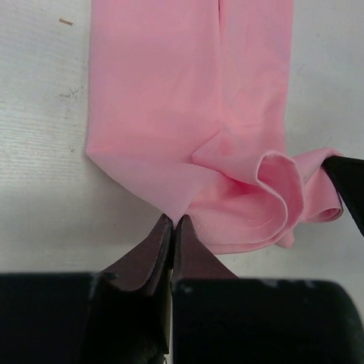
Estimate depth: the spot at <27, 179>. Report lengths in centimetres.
22.9 centimetres
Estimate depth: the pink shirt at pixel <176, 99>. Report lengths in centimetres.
28.1 centimetres
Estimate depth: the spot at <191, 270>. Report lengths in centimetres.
7.9 centimetres
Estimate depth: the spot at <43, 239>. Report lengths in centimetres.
23.4 centimetres
